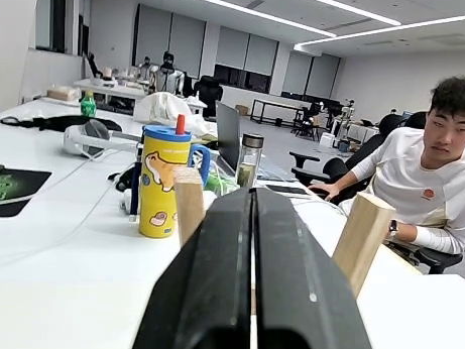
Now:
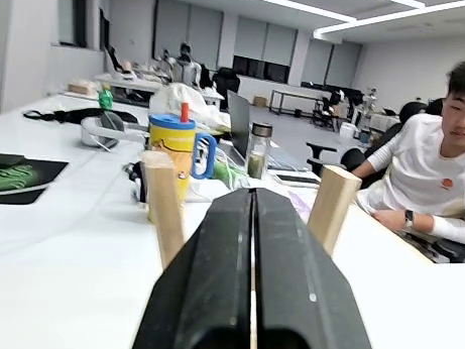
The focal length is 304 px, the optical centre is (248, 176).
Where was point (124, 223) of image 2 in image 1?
[115, 236]
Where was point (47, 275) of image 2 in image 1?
[37, 294]
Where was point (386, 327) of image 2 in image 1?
[385, 339]
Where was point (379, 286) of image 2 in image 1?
[374, 298]
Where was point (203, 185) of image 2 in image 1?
hidden
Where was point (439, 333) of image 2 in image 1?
[435, 343]
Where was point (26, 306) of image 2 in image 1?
[16, 328]
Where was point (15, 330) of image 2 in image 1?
out of view
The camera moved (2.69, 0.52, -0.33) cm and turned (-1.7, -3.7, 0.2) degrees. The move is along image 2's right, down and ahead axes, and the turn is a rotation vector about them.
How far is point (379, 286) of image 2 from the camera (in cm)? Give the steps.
Match in image 1: (374, 298)
Lens distortion: small
Without the rotation = (374, 298) rotated by (1.7, 3.7, -0.2) degrees = (396, 291)
Disparity in x = 396 - 379 = 17 px
Pixels from centre = 396 - 248 = 148 px
Depth = (focal length * move right - pixels from centre * move ahead) / disparity = (304 * 2.69 - 148 * (-0.33)) / 17 = (817.76 - (-48.84)) / 17 = 866.6 / 17 = 51.0 cm
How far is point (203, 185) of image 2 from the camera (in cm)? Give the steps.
Match in image 1: hidden, so can't triangulate
Estimated depth ~ 73.8 cm
